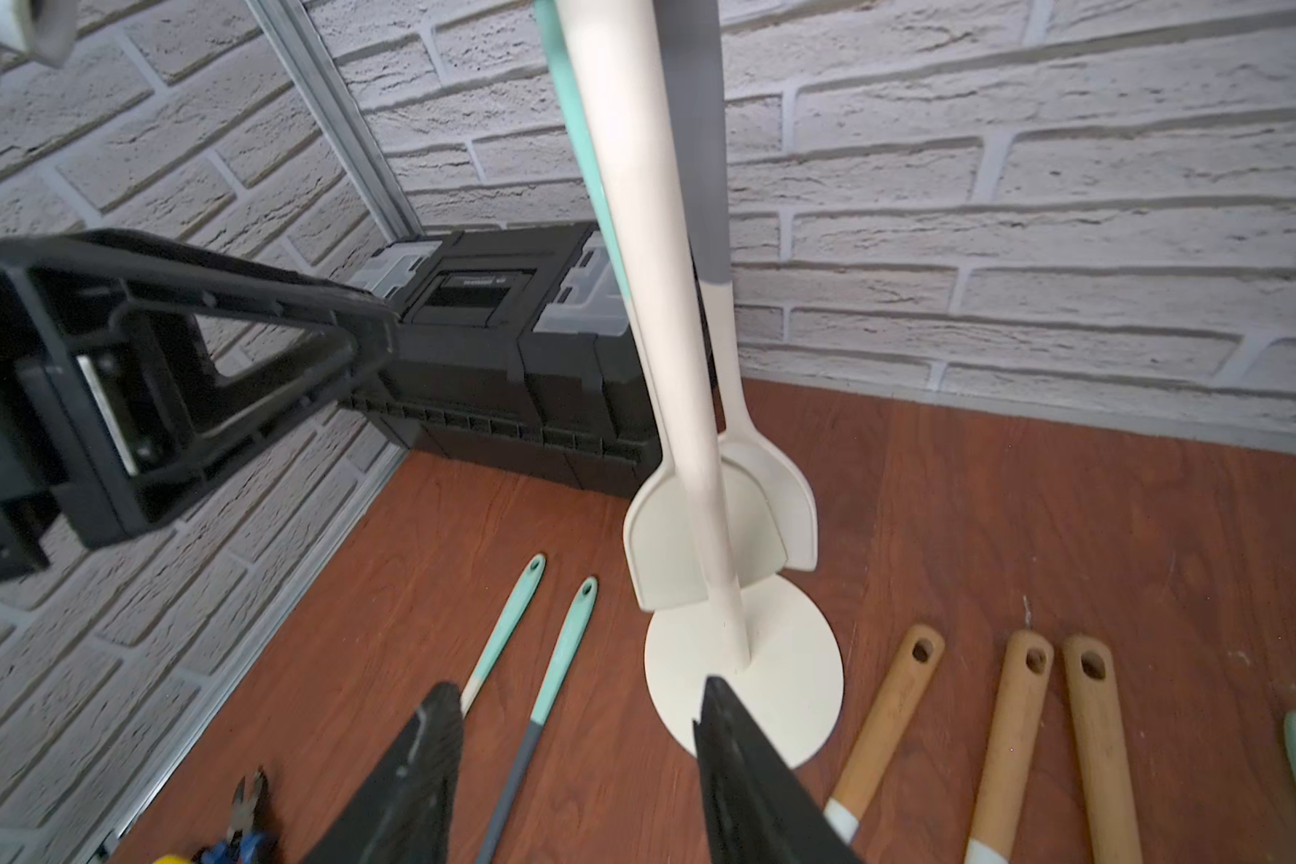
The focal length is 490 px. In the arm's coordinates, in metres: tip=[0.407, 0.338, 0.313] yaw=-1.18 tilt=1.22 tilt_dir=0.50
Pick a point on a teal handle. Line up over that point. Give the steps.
Teal handle: pixel (574, 627)
Going straight down, the gripper lands at: (717, 853)
Error right in the image: about -0.095 m
Error up in the image: about 0.141 m
Image right, in the arm's axes = (cos(yaw), sin(yaw)) = (cos(-1.18), sin(-1.18)) = (0.381, -0.925)
Image up, in the arm's axes = (-sin(yaw), cos(yaw)) = (0.925, 0.381)
Move = error right * image right + error up * image up = -0.095 * (0.381, -0.925) + 0.141 * (0.925, 0.381) = (0.094, 0.142) m
Goal = tip + move = (0.407, 0.338) + (0.094, 0.142) = (0.501, 0.480) m
Length of the move = sqrt(0.094^2 + 0.142^2) = 0.170 m
Lined up before the move (within 0.02 m)? 0.170 >= 0.02, so no
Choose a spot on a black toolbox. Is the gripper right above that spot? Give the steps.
Black toolbox: pixel (511, 384)
Going straight down, the gripper lands at: (717, 853)
Error right in the image: about -0.108 m
Error up in the image: about 0.273 m
Image right, in the arm's axes = (cos(yaw), sin(yaw)) = (cos(-1.18), sin(-1.18)) = (0.381, -0.925)
Image up, in the arm's axes = (-sin(yaw), cos(yaw)) = (0.925, 0.381)
Move = error right * image right + error up * image up = -0.108 * (0.381, -0.925) + 0.273 * (0.925, 0.381) = (0.211, 0.204) m
Goal = tip + move = (0.407, 0.338) + (0.211, 0.204) = (0.618, 0.542) m
Length of the move = sqrt(0.211^2 + 0.204^2) = 0.293 m
Lined up (within 0.02 m)? 0.293 >= 0.02, so no
